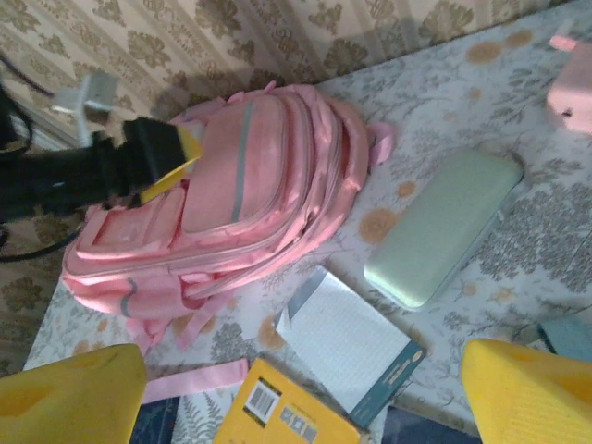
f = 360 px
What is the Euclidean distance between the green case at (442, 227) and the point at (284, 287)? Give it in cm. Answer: 20.1
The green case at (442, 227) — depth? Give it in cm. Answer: 33.8
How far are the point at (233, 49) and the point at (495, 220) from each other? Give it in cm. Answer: 44.4
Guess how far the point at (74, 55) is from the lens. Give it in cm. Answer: 59.5
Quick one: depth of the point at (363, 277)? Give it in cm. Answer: 40.1
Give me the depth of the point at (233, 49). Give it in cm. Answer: 55.1
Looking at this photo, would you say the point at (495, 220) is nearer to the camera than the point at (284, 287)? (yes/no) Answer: Yes.
